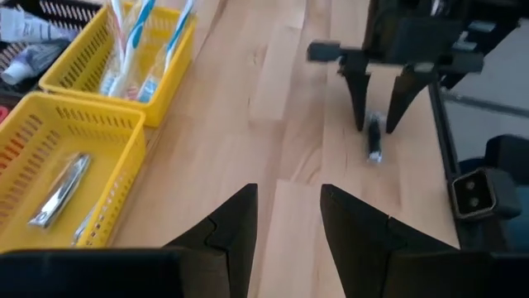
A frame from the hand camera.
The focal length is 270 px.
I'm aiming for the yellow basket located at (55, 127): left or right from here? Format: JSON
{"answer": "left"}
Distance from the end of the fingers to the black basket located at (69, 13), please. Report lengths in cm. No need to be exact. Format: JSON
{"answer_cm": 40}
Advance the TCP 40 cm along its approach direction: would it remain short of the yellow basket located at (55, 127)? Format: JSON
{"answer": false}
